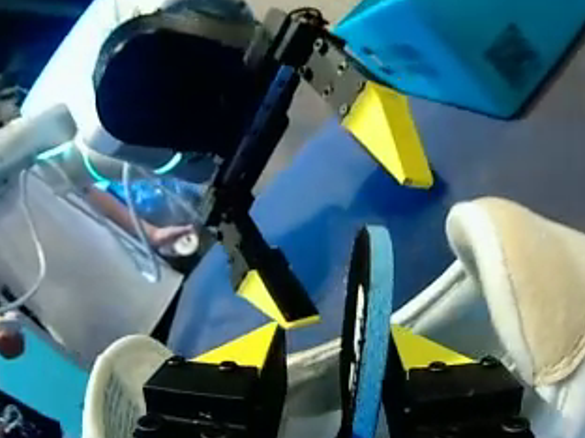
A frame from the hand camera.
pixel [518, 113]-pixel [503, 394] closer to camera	pixel [503, 394]
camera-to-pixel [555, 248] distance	8 centimetres
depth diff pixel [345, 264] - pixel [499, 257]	31 centimetres
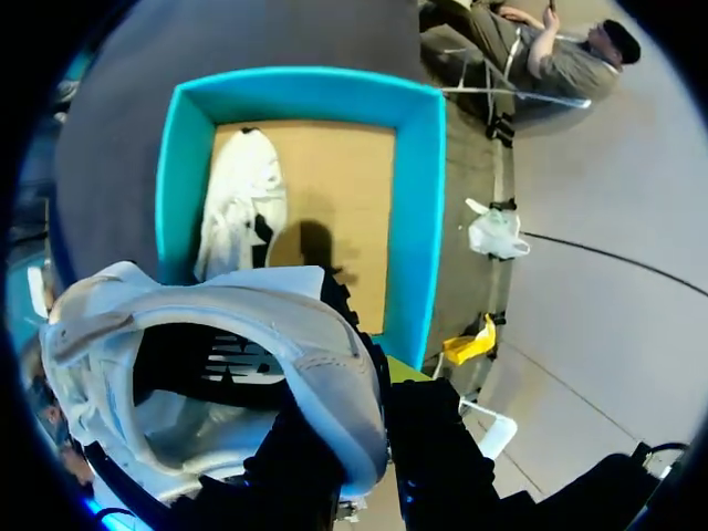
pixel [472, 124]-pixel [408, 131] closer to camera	pixel [408, 131]
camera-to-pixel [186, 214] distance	21 centimetres
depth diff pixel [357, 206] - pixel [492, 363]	-127 centimetres
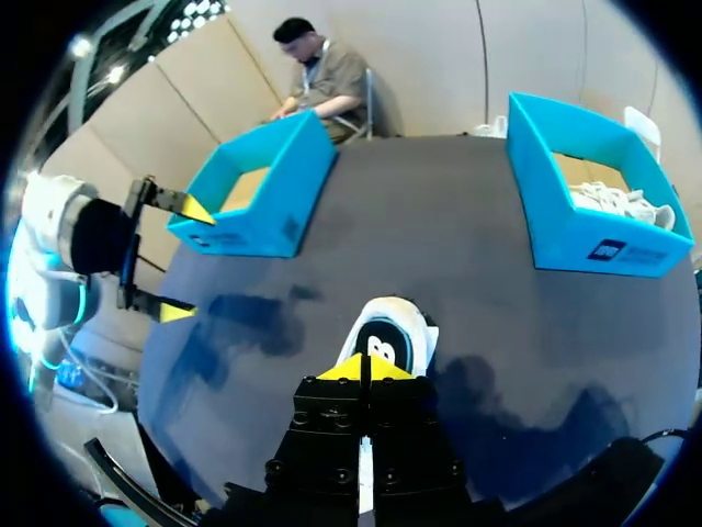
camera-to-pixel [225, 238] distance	40 centimetres
